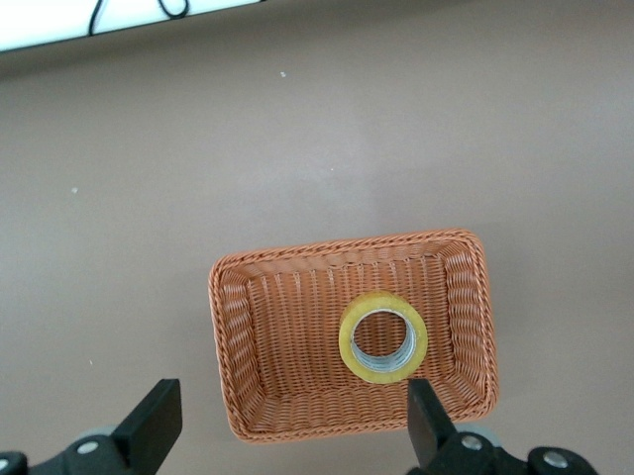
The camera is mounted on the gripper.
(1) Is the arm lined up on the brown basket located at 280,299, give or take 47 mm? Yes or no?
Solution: No.
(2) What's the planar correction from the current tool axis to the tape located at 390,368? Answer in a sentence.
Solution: The gripper should go 99 mm to the right and 126 mm down.
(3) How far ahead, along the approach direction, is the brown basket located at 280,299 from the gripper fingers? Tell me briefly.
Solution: Approx. 364 mm.
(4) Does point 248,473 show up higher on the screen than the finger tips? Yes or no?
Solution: No.
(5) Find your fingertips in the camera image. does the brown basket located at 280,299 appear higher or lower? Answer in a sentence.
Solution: The brown basket located at 280,299 is higher in the camera image.
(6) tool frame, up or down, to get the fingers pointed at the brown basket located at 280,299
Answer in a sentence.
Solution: Move the gripper down.
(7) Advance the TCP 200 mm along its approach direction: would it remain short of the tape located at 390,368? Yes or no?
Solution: Yes.
